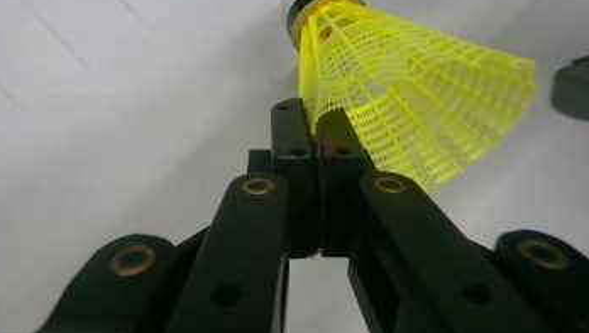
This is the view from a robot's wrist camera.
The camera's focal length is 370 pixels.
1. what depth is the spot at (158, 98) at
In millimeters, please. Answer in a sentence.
From where the picture was taken, the spot at (158, 98) is about 151mm away.
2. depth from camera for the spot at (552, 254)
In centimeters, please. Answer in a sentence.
The camera sees the spot at (552, 254) at a depth of 6.3cm.
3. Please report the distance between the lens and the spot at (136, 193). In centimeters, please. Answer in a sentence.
The range from the camera to the spot at (136, 193) is 14.3cm.
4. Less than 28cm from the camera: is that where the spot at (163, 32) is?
yes
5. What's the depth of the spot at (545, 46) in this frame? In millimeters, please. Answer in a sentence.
The estimated depth of the spot at (545, 46) from the camera is 174mm.
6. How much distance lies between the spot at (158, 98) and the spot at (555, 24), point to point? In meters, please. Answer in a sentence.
In the real scene, the spot at (158, 98) and the spot at (555, 24) are separated by 0.189m, point to point.
